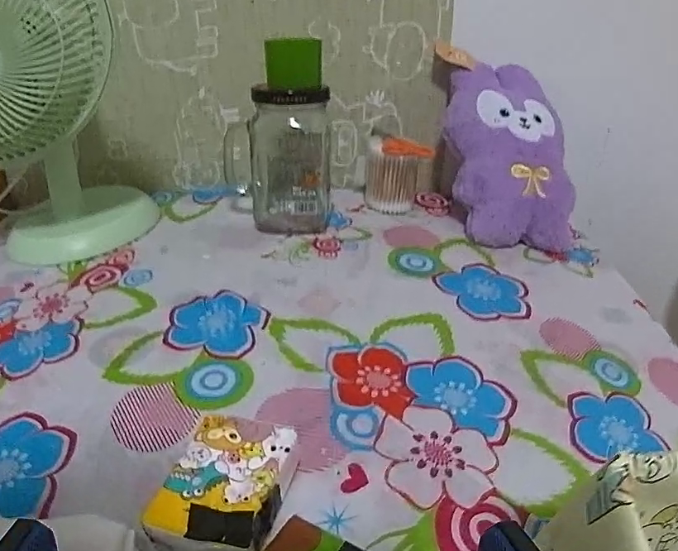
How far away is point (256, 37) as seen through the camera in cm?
53.0

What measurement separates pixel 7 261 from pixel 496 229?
491 mm

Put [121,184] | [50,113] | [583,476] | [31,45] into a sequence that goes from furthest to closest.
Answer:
[121,184] → [50,113] → [31,45] → [583,476]

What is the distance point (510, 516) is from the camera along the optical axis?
0.733ft

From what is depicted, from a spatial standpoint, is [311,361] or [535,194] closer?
[311,361]

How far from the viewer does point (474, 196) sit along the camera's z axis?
19.66 inches

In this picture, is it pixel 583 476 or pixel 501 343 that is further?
pixel 501 343

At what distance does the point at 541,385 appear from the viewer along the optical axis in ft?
1.037

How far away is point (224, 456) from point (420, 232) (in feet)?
1.135

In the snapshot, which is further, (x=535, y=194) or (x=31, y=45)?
(x=535, y=194)

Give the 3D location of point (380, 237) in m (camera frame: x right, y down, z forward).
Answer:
(0.041, -0.038, 0.496)

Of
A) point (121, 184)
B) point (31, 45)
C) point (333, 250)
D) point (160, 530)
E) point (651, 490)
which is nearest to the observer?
point (651, 490)

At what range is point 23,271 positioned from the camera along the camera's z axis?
423 millimetres

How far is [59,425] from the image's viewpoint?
0.843 feet

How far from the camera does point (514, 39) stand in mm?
542

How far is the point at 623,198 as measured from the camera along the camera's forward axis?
642 millimetres

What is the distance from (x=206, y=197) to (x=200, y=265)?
173 millimetres

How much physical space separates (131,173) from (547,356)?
0.508m

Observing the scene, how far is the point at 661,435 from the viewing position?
0.280 meters

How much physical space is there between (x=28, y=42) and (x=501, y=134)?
42.9cm

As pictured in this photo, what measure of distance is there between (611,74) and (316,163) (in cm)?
42.3

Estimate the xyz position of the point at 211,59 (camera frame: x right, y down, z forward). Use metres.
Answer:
(-0.135, -0.253, 0.538)

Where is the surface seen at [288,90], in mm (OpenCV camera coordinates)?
(-39, -165, 430)
